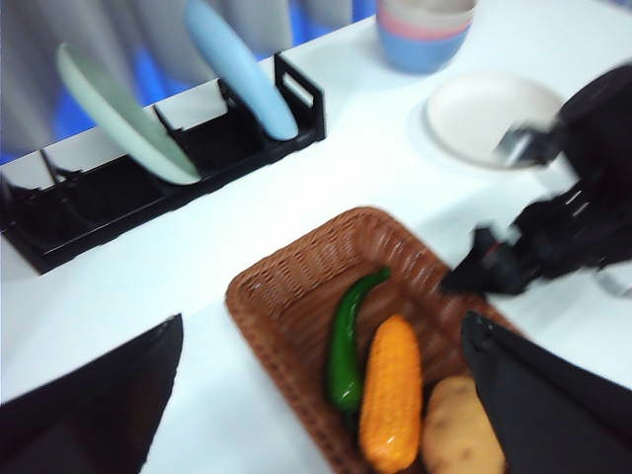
Prompt: In order to align with the pale blue plate at pixel 242,68, should the arm translate left or right?
(A) right (B) left
Response: B

Prompt: Should the gripper go up or down in the onboard camera view so it's aimed squarely at the pale green plate at pixel 114,114?
(A) down (B) up
Response: B

Prompt: For the hand to aim right at the pale blue plate at pixel 242,68, up or down according to its camera?
(A) up (B) down
Response: A

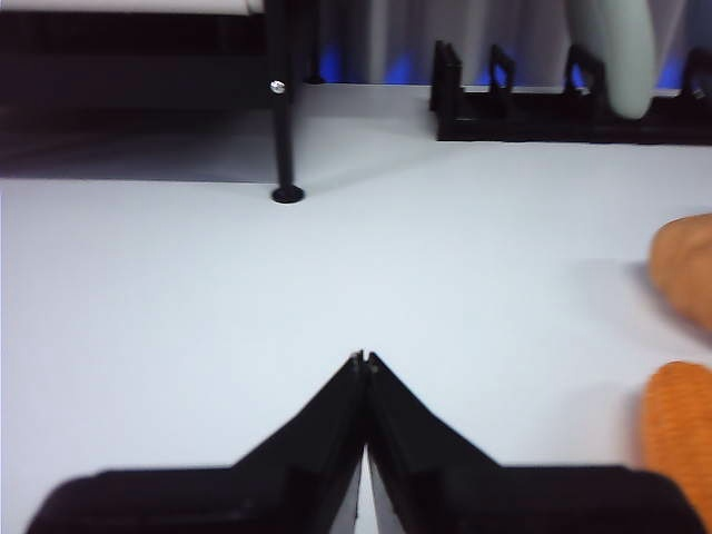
Prompt: In order to align with the potato at pixel 684,267, should the arm translate left or right?
(A) right (B) left
Response: A

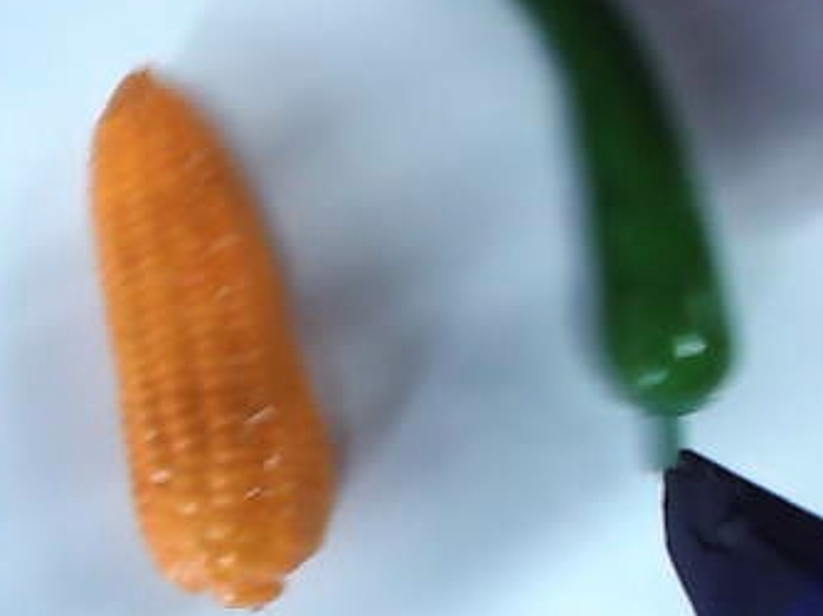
Prompt: In order to align with the corn at pixel 205,343, should the arm translate left or right?
(A) left (B) right
Response: A

